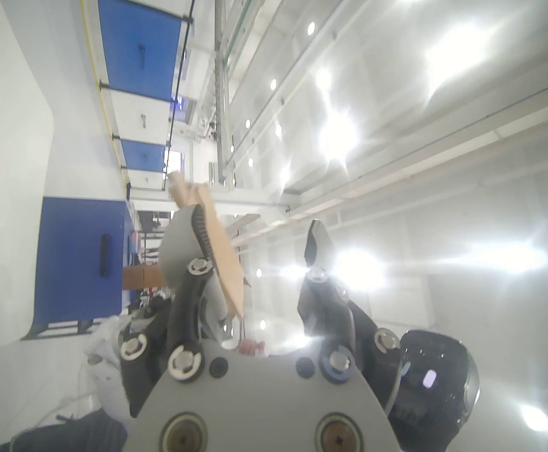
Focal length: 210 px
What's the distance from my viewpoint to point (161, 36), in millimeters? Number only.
2498
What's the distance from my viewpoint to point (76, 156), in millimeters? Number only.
2505
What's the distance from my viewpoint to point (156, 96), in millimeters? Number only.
3365
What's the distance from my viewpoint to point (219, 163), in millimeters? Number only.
6968
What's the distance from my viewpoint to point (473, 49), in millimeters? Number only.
2773
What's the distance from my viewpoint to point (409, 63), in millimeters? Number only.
3467
